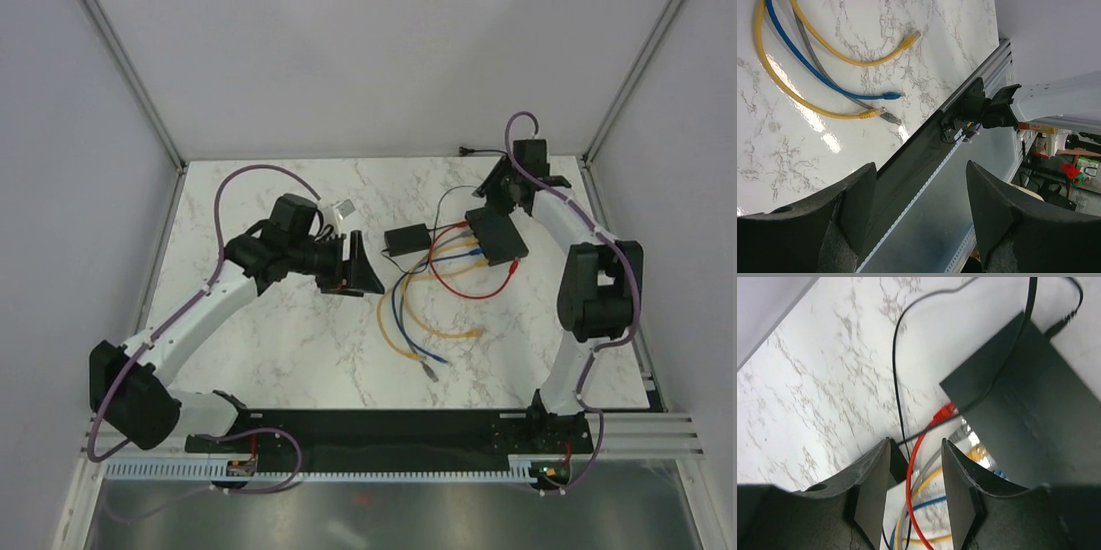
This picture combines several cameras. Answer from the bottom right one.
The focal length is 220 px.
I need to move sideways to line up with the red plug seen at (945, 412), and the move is 3.2 centimetres right.
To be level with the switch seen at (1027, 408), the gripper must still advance 4.8 centimetres.
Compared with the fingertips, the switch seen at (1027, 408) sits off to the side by 9.8 centimetres right.
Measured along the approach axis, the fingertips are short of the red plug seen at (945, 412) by 7.9 centimetres.
